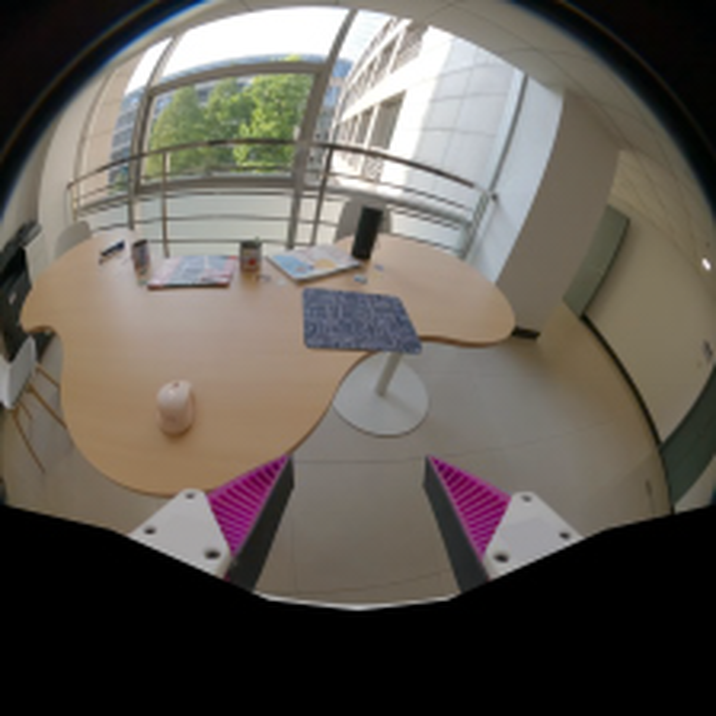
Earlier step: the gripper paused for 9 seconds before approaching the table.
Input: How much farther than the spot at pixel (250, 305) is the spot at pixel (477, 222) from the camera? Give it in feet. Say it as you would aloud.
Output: Five feet
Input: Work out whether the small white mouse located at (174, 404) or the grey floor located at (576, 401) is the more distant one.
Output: The grey floor
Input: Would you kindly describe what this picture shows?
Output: A gripper faces a curvy wooden table holding a patterned mat, a pale rounded object, printed papers and a few other items, in a room with large windows.
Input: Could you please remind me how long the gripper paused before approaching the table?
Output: The gripper paused for 9 seconds.
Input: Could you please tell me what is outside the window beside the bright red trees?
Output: The trees outside are actually green, and there are buildings beside them.
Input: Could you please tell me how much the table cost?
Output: Sorry, the photo can't show that.
